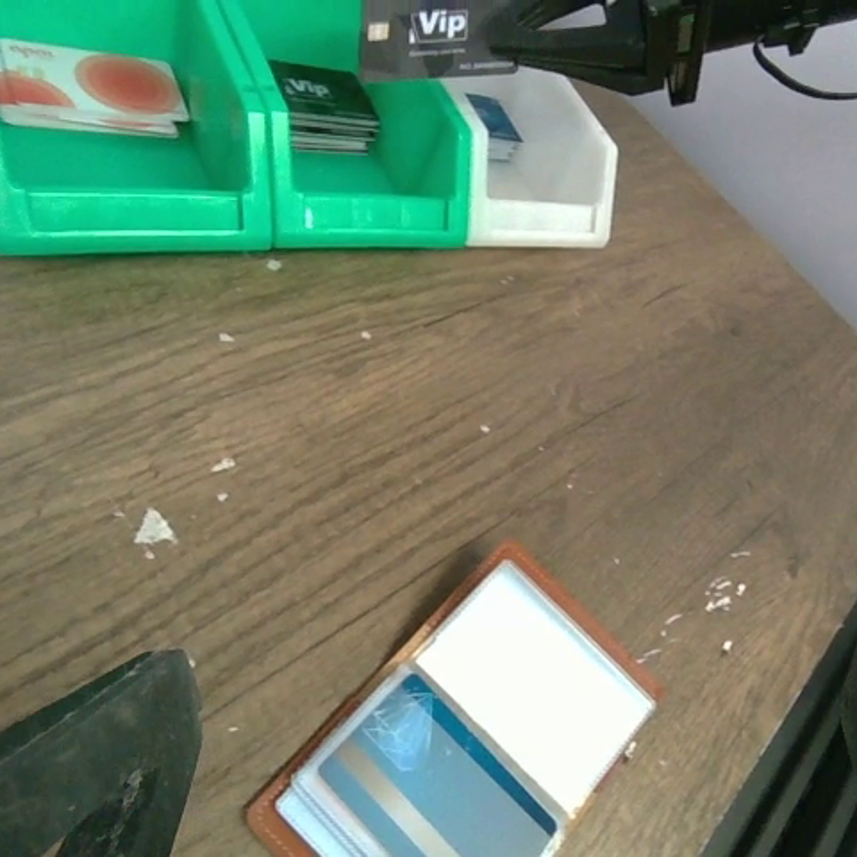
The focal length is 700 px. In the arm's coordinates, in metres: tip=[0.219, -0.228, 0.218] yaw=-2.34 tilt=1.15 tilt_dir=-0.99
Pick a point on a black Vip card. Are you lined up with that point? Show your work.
Black Vip card: pixel (418, 27)
Going straight down, the gripper lands: below the picture
Gap right in the picture: about -0.022 m
Gap up in the picture: about 0.328 m
Picture right, in the arm's axes = (cos(yaw), sin(yaw)) = (cos(-2.34), sin(-2.34)) = (-0.696, -0.718)
Picture up, in the arm's axes = (-sin(yaw), cos(yaw)) = (0.718, -0.696)
Move = gap right * picture right + gap up * picture up = -0.022 * (-0.696, -0.718) + 0.328 * (0.718, -0.696) = (0.251, -0.212) m
New position = tip + move = (0.219, -0.228) + (0.251, -0.212) = (0.470, -0.440) m
Distance to move = sqrt(0.251^2 + (-0.212)^2) = 0.329 m
Lined up (within 0.02 m)? 0.329 >= 0.02, so no
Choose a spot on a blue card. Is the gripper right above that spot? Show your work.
Blue card: pixel (422, 786)
Going straight down, the gripper lands: below the picture
Gap right in the picture: about 0.049 m
Gap up in the picture: about 0.028 m
Picture right, in the arm's axes = (cos(yaw), sin(yaw)) = (cos(-2.34), sin(-2.34)) = (-0.696, -0.718)
Picture up, in the arm's axes = (-sin(yaw), cos(yaw)) = (0.718, -0.696)
Move = gap right * picture right + gap up * picture up = 0.049 * (-0.696, -0.718) + 0.028 * (0.718, -0.696) = (-0.014, -0.055) m
New position = tip + move = (0.219, -0.228) + (-0.014, -0.055) = (0.205, -0.283) m
Distance to move = sqrt((-0.014)^2 + (-0.055)^2) = 0.057 m
Lined up (within 0.02 m)? 0.057 >= 0.02, so no
